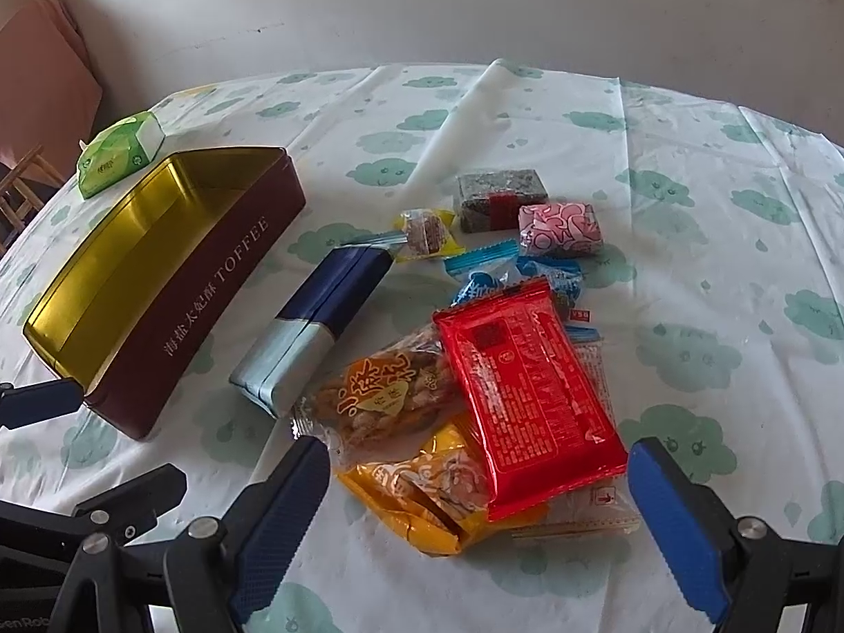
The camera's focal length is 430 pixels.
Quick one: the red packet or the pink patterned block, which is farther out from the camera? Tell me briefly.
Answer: The pink patterned block is farther.
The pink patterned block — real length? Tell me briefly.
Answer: Roughly 50mm.
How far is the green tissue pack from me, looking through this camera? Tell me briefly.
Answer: Roughly 390mm.
